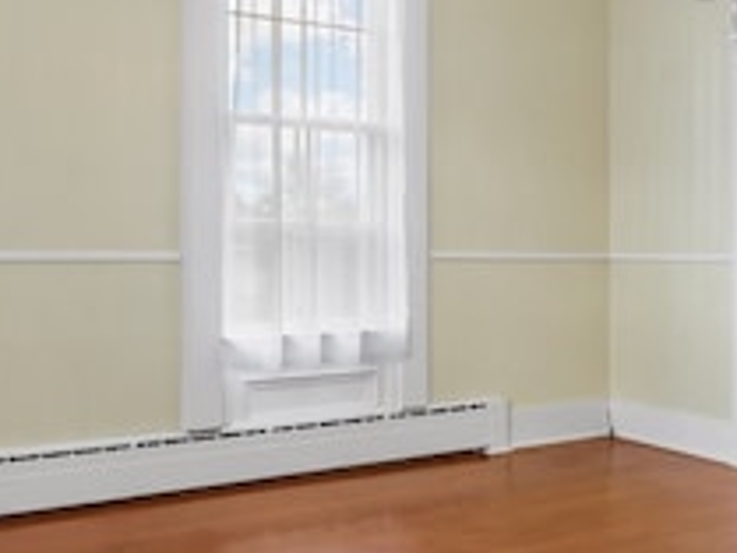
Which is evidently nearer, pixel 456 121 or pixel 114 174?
pixel 114 174

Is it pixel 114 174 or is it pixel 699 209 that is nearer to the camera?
pixel 114 174

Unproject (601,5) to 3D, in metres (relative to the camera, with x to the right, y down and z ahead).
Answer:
(1.27, -1.50, 5.27)

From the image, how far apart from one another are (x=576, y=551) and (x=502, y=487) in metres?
0.87

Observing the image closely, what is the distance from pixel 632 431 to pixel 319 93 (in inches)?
98.5

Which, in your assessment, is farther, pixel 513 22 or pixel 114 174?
pixel 513 22

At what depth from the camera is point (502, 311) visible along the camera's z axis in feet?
16.3

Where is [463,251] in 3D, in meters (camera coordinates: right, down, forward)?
(0.46, -0.13, 4.81)

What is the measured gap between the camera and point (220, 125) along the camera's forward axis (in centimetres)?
401

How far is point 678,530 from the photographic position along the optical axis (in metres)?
3.64

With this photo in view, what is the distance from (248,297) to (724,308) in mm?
2336

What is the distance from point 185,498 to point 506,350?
1854 millimetres

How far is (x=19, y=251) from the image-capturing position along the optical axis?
3.65 meters

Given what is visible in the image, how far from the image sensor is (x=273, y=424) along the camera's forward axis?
13.9 feet

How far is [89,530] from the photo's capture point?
3.52m

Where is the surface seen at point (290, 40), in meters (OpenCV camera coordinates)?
(-0.35, -1.06, 4.19)

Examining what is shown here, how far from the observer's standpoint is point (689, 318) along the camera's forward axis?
4.94m

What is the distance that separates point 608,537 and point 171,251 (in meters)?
2.04

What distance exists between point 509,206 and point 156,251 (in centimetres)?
191

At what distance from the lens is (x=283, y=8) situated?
4.17 meters

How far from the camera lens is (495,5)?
4.87 metres
